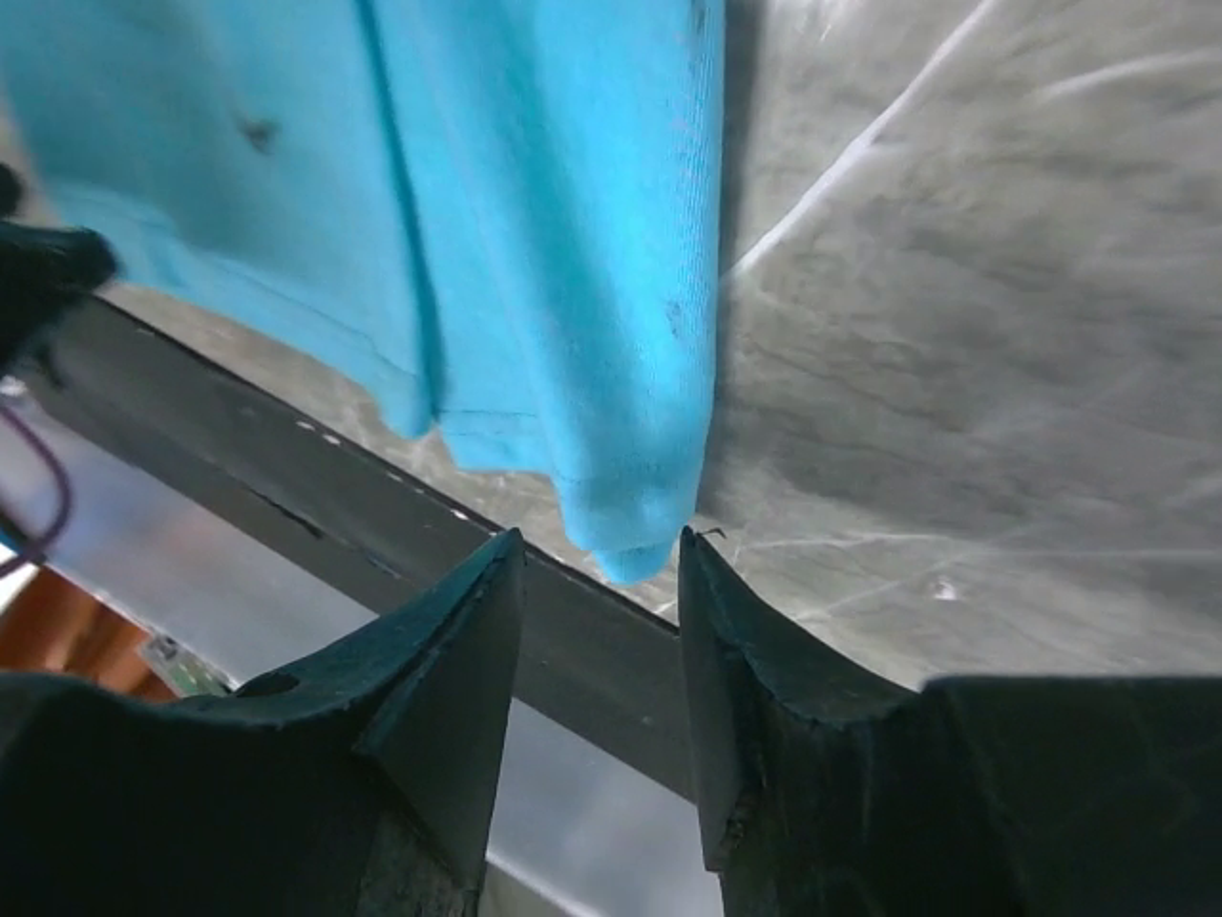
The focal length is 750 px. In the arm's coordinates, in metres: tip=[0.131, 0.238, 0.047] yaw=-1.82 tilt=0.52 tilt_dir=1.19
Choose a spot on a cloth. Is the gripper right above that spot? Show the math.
Cloth: at (447, 195)
Where the gripper would land: (642, 490)
Error right in the image ≈ -0.049 m
Error up in the image ≈ 0.050 m
Image right, in the arm's axes = (cos(yaw), sin(yaw)) = (cos(-1.82), sin(-1.82)) = (-0.247, -0.969)
Image up, in the arm's axes = (-sin(yaw), cos(yaw)) = (0.969, -0.247)
Move = error right × image right + error up × image up = -0.049 × (-0.247, -0.969) + 0.050 × (0.969, -0.247) = (0.061, 0.035) m
New position = tip + move = (0.131, 0.238) + (0.061, 0.035) = (0.192, 0.273) m
Length of the move = √(0.061² + 0.035²) = 0.070 m
Lined up (within 0.02 m)? 0.070 ≥ 0.02, so no
